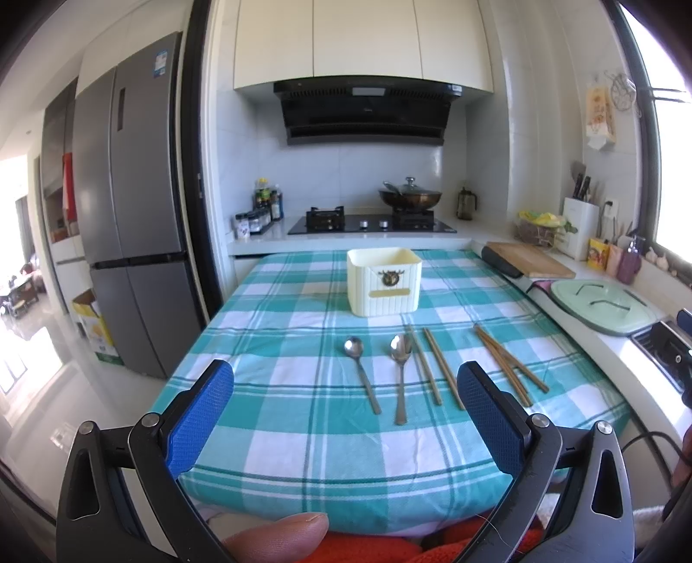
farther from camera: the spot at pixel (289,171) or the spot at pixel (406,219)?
spot at pixel (289,171)
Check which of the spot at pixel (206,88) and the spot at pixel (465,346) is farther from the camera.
spot at pixel (206,88)
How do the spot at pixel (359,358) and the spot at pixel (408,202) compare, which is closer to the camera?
spot at pixel (359,358)
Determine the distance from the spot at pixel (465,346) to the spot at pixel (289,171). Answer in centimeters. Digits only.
134.3
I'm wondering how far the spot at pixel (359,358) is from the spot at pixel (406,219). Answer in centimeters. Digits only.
89.9
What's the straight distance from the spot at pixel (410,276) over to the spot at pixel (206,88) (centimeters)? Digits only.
98.1
